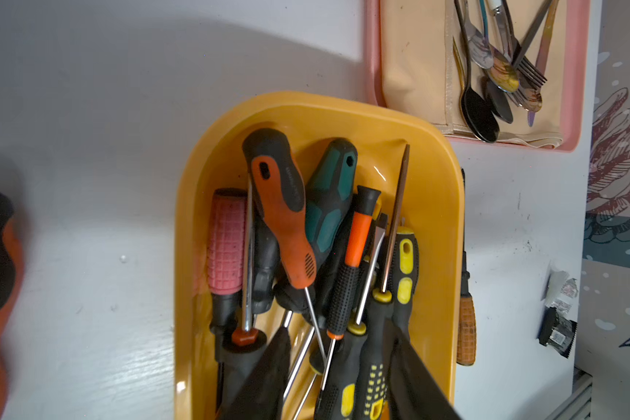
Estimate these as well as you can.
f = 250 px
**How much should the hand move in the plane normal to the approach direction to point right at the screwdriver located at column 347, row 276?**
right by 0.3 in, then down by 1.0 in

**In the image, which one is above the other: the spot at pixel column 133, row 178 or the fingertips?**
the spot at pixel column 133, row 178

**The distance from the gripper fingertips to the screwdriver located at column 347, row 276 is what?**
2.4 in

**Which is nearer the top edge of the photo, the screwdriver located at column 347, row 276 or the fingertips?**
the screwdriver located at column 347, row 276

